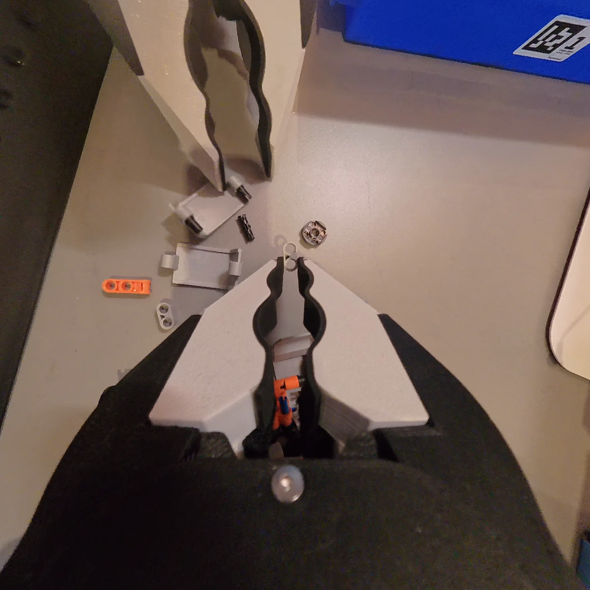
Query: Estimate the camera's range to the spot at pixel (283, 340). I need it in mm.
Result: 164 mm.
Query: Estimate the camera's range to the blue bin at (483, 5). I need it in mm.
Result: 155 mm.
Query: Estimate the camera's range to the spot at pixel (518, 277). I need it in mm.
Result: 213 mm.
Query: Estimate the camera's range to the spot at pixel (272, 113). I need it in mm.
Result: 140 mm.
